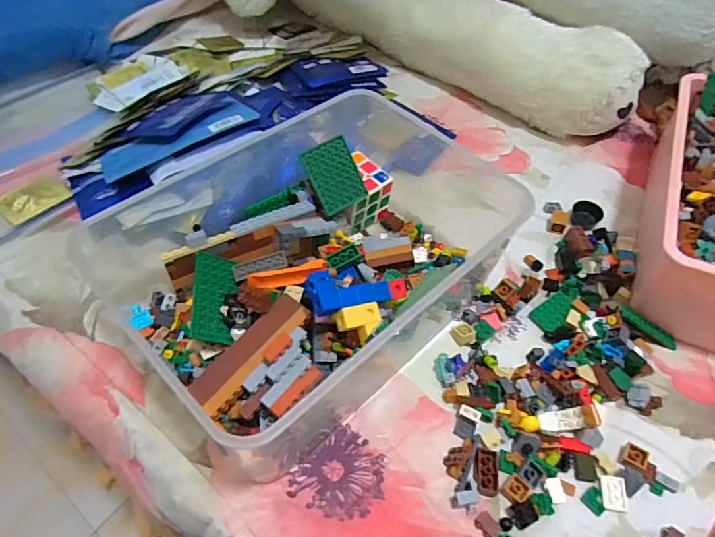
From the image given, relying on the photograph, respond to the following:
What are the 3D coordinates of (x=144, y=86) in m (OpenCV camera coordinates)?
(-0.280, -0.240, 0.624)

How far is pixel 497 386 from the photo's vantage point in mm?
400

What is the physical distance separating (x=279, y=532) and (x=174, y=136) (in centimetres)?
38.8

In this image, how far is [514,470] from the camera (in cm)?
36.2

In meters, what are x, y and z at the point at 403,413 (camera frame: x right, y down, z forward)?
(0.038, 0.120, 0.391)

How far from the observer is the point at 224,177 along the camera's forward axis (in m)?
0.465

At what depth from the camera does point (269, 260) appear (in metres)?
0.425

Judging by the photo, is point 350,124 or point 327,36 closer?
point 350,124

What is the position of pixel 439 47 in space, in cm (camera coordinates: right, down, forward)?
(10.9, -29.5, 63.5)

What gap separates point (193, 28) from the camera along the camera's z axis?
29.15 inches

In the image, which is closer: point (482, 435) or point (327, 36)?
point (482, 435)

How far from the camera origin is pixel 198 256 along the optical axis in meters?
0.410

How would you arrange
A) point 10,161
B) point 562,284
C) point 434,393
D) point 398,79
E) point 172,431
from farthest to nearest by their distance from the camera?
point 398,79, point 10,161, point 562,284, point 434,393, point 172,431

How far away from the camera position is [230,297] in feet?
1.329

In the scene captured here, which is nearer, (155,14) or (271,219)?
(271,219)

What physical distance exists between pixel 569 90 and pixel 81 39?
0.642 m

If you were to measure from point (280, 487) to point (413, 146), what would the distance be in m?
0.407

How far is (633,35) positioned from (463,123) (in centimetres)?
23.2

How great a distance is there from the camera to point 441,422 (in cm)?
38.7

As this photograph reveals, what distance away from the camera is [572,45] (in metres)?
0.577

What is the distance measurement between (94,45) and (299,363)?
1.880 ft

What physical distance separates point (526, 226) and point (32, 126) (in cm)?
61.2

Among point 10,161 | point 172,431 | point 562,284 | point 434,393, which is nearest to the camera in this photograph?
point 172,431
